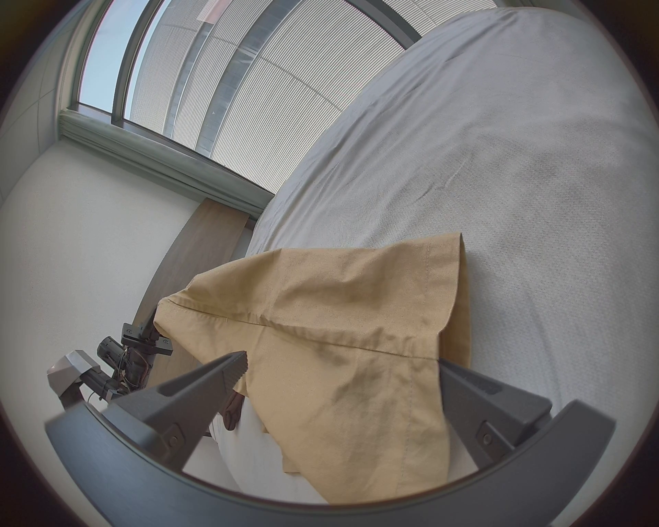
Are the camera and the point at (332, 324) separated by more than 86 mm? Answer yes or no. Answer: Yes
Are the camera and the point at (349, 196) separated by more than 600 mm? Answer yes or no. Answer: No
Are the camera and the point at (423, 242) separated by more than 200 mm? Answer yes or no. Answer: No
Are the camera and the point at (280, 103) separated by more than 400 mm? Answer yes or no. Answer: Yes
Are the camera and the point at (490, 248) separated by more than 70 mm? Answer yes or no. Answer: Yes
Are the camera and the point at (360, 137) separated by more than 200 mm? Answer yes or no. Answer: Yes
